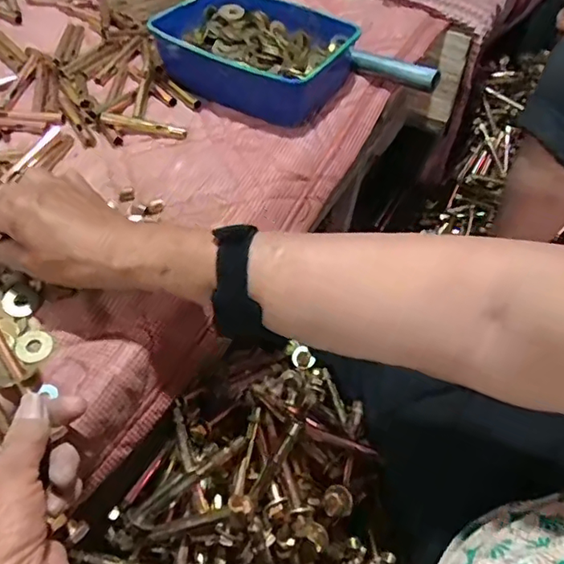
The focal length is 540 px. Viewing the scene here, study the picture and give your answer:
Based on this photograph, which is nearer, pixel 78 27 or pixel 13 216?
pixel 13 216

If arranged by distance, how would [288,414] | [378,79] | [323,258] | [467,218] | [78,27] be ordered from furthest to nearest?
1. [467,218]
2. [78,27]
3. [378,79]
4. [288,414]
5. [323,258]

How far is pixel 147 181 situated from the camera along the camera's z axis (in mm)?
514

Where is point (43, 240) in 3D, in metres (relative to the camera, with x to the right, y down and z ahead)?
(-0.159, -0.028, 0.364)

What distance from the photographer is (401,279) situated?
13.02 inches

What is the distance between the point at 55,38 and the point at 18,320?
1.422 feet

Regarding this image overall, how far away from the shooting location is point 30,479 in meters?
0.293

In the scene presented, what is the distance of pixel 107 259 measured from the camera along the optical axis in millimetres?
360

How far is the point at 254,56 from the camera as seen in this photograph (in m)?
0.602

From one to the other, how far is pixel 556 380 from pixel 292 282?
15.9 cm

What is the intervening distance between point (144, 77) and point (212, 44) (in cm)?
9.3

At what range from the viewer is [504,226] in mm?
857

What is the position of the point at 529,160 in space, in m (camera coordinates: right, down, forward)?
(0.352, -0.173, 0.750)

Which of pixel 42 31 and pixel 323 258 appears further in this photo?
pixel 42 31

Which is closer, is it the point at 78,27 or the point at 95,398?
the point at 95,398

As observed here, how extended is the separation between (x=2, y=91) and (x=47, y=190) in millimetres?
286

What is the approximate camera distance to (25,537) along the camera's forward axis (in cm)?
27.7

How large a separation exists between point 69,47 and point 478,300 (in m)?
0.589

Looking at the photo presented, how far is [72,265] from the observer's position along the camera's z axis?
1.195 feet

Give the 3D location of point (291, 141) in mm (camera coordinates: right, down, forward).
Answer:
(10, -147, 553)

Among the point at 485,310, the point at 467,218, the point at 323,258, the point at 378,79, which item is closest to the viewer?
the point at 485,310

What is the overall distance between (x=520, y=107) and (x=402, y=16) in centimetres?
42.6

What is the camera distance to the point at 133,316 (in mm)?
417
